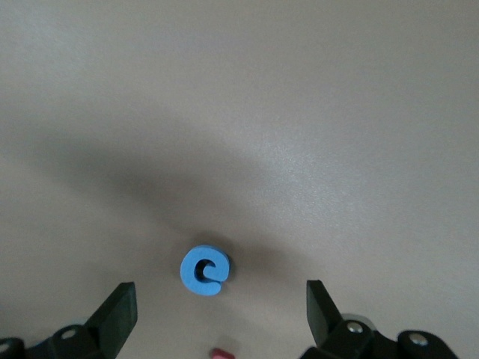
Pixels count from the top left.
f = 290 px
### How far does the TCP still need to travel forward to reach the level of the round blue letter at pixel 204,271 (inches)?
1.0 in

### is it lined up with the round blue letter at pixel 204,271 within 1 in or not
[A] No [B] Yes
[B]

